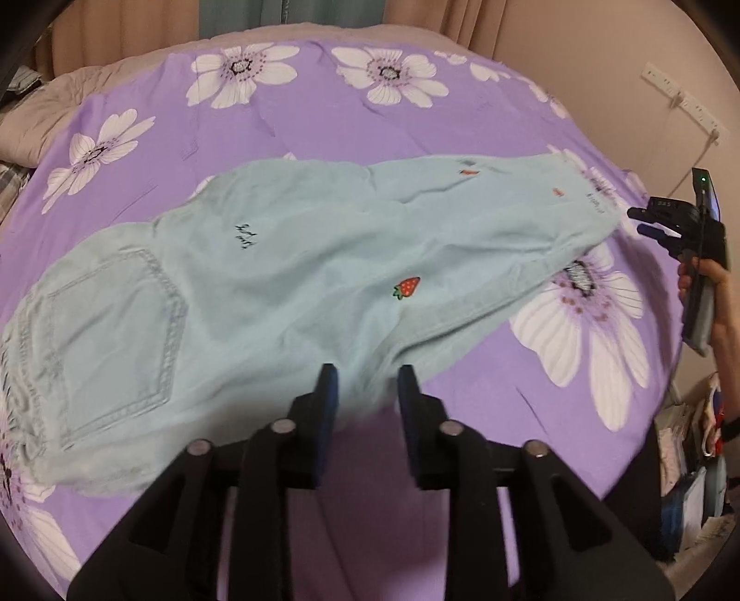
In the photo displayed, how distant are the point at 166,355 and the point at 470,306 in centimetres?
17.7

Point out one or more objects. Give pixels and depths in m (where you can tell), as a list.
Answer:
- power strip (687, 101)
- purple flowered bedspread (323, 120): 0.309 m
- back pocket (115, 333)

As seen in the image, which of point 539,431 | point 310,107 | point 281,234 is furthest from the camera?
point 310,107

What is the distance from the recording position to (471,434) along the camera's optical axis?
74mm

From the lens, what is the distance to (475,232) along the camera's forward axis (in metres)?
0.185

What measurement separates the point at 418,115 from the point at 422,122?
3.3cm

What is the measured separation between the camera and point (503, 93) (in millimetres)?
484

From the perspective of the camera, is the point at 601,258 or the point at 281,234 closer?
the point at 281,234

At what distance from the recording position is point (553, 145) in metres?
0.426

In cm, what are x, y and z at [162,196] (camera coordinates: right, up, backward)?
(-20.2, 10.2, -20.4)

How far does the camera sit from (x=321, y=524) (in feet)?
0.321

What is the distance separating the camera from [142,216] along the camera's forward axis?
187 mm

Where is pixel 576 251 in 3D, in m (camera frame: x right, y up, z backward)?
(0.196, 0.049, -0.216)

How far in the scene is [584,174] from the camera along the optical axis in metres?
0.381

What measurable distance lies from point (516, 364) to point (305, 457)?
14.0 centimetres

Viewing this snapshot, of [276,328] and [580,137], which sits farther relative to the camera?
[580,137]

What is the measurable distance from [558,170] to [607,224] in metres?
0.118

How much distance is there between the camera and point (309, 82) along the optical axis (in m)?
0.367
